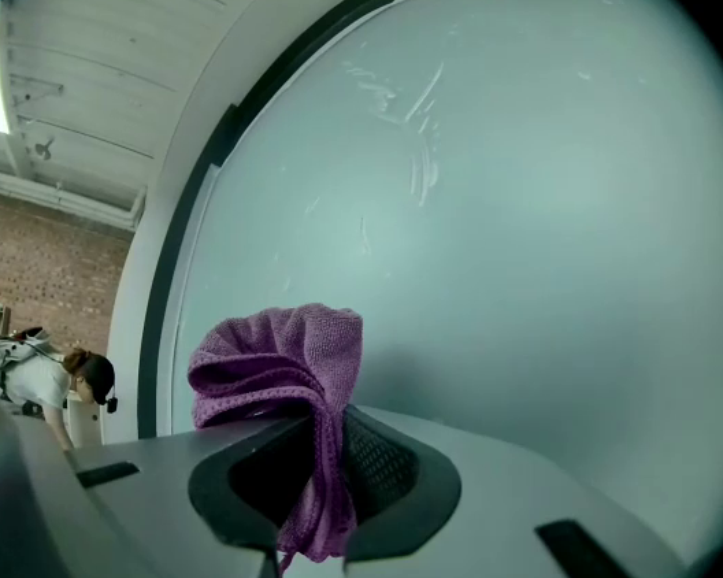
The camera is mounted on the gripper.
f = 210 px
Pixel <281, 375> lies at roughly 3.6 inches from the camera.
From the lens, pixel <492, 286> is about 3.6 inches away.
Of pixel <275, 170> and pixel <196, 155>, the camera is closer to pixel <275, 170>.
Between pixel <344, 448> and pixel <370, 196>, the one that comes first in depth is pixel <344, 448>.
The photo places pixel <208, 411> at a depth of 2.7 inches.
